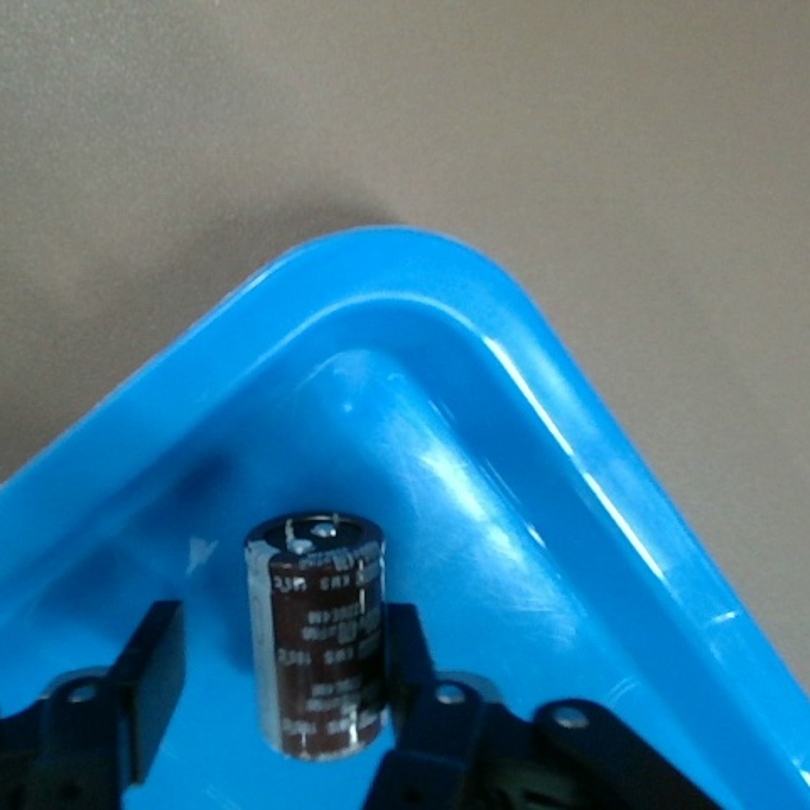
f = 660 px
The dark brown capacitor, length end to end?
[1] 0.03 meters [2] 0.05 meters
[2] 0.05 meters
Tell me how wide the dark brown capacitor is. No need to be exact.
0.03 meters
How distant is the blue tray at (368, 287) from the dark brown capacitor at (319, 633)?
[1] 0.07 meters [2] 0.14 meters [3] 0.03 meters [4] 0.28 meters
[1] 0.07 meters
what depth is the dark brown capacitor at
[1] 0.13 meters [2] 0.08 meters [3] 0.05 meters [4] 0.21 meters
[1] 0.13 meters
